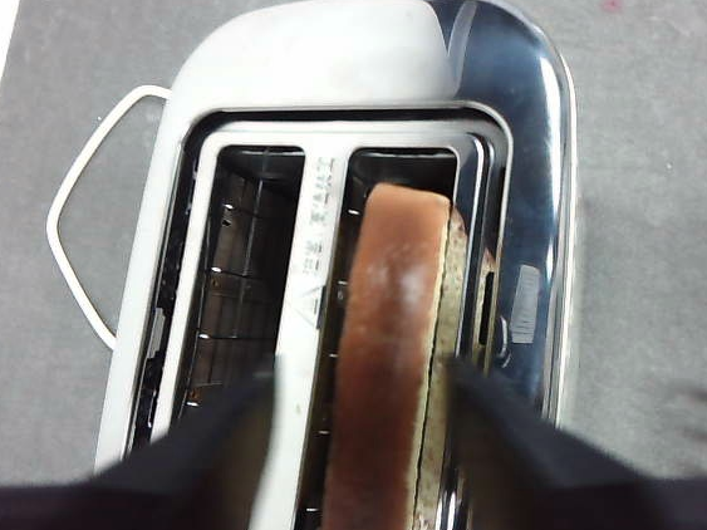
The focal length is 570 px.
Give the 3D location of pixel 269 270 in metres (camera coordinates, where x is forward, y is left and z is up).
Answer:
(0.247, 0.036, -0.002)

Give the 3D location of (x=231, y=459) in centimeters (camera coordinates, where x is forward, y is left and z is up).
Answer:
(9.8, 2.1, -3.3)

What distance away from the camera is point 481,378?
114 millimetres

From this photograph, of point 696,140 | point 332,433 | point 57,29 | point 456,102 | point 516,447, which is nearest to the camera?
point 516,447

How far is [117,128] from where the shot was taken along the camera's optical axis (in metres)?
0.482

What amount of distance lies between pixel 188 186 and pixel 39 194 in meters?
0.365

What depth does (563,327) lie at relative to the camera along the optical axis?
16.9cm

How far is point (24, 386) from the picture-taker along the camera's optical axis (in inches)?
19.03

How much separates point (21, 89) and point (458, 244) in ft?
1.711

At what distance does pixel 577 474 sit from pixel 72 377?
46.7 centimetres

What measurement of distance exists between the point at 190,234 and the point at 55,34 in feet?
1.406

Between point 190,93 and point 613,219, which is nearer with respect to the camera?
point 190,93

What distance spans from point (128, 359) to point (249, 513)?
4.76 inches

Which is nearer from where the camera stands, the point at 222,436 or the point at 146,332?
the point at 222,436

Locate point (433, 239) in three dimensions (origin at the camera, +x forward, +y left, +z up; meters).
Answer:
(0.154, -0.022, 0.007)

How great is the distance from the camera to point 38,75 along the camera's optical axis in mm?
529

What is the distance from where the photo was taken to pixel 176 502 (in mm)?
79

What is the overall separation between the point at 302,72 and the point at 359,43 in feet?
0.073

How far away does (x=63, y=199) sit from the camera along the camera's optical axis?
0.495 meters

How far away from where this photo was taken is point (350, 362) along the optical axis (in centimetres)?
15.1

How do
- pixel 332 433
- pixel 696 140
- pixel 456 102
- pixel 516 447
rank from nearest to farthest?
pixel 516 447, pixel 332 433, pixel 456 102, pixel 696 140

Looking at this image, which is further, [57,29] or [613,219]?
[57,29]

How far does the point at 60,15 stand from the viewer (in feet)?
1.735
